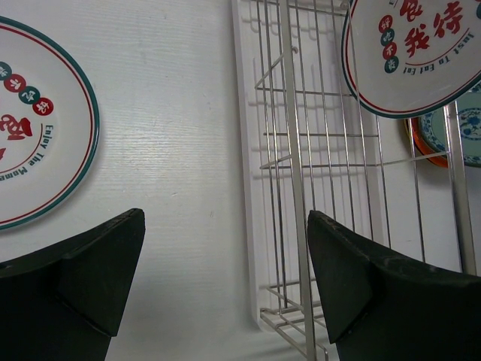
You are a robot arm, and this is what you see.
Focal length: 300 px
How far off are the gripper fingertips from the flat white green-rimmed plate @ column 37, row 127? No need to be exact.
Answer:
Approximately 246 mm.
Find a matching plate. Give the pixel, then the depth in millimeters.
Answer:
column 413, row 53, 303 mm
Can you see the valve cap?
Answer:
No.
